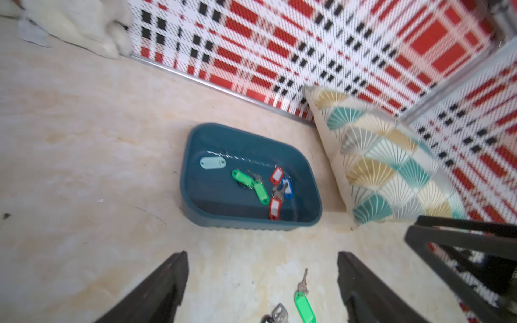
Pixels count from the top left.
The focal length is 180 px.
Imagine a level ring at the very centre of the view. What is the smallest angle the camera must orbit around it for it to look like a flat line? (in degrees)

44°

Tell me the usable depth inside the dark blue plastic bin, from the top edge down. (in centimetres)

6.4 centimetres

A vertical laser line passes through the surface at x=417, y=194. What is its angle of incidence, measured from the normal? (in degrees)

36°

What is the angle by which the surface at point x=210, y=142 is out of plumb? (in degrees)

9°

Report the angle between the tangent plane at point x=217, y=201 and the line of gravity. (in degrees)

89°

